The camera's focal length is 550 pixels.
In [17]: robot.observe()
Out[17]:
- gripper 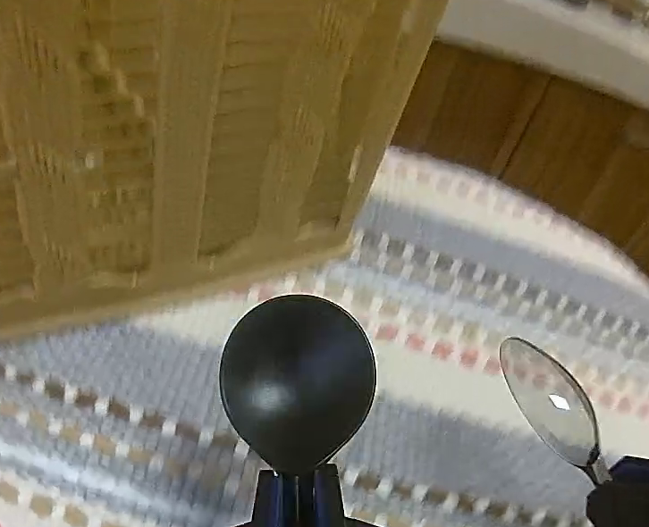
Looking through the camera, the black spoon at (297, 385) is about 12.4 centimeters away.
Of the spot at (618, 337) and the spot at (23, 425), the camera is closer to the spot at (23, 425).
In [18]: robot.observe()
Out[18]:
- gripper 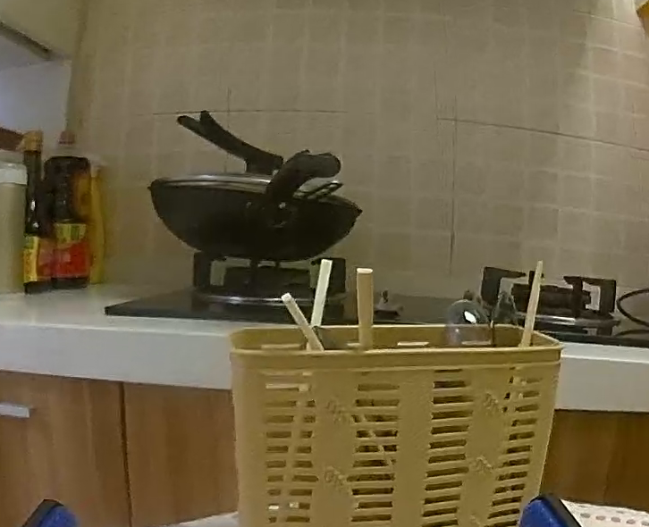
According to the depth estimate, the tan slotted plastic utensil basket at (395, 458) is 27.2 centimeters from the camera.
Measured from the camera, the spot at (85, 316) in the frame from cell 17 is 19.4 centimeters away.
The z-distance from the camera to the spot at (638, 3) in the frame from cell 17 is 64.3 centimeters.
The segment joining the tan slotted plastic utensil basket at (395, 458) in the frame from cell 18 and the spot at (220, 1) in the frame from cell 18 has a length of 107.2 centimeters.
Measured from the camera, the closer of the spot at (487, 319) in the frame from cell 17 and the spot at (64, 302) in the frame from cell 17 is the spot at (64, 302) in the frame from cell 17.
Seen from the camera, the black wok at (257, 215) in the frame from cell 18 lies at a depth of 67.1 centimeters.
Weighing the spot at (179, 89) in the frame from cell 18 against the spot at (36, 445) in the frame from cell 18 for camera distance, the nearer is the spot at (36, 445) in the frame from cell 18.
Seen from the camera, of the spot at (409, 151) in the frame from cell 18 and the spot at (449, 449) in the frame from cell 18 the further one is the spot at (409, 151) in the frame from cell 18.
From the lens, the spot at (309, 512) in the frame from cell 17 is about 11.0 centimeters away.
